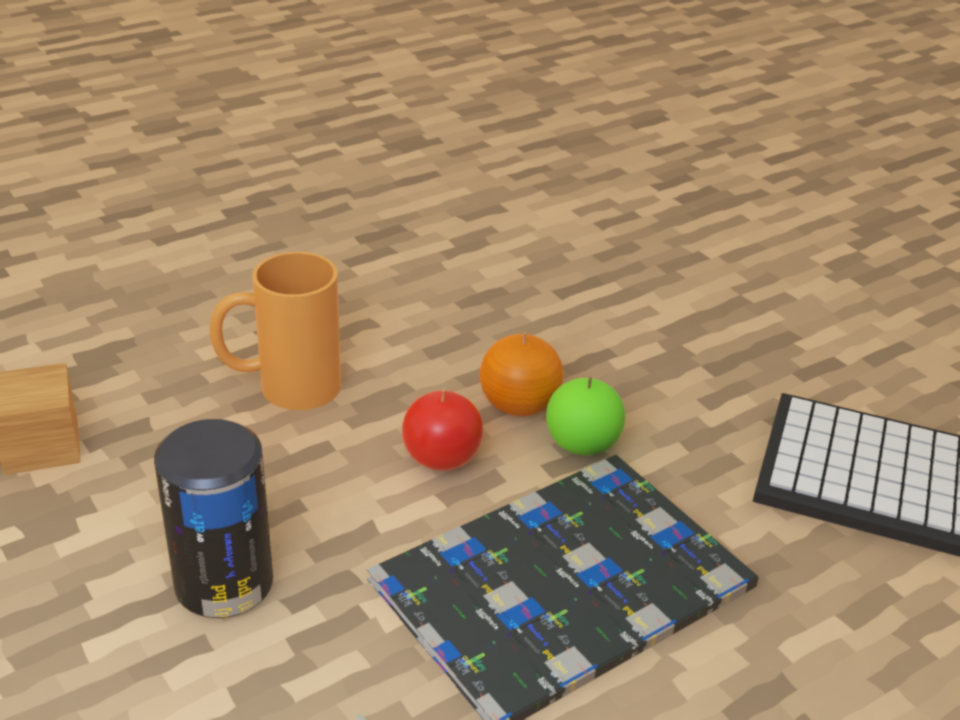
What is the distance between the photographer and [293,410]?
98.1 cm

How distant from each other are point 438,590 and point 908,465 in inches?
14.96

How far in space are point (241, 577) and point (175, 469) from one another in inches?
3.63

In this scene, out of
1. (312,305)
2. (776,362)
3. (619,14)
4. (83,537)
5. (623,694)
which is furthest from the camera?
(619,14)

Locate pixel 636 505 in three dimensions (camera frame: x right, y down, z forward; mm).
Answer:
(115, 107, 892)

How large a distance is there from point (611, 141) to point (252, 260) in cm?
46.4

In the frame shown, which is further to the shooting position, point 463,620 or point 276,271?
point 276,271

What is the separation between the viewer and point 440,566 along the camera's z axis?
835 millimetres

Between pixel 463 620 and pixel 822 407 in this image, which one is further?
pixel 822 407

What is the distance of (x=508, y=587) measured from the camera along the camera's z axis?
0.822 metres

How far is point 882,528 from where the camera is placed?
34.80 inches

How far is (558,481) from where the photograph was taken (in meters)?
0.909

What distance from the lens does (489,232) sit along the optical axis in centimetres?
122.0

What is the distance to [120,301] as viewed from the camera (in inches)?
43.15

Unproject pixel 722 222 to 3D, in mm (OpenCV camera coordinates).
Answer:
(250, -142, 1255)

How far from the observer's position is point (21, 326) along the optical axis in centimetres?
105.9

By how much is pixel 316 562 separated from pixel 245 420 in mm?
169
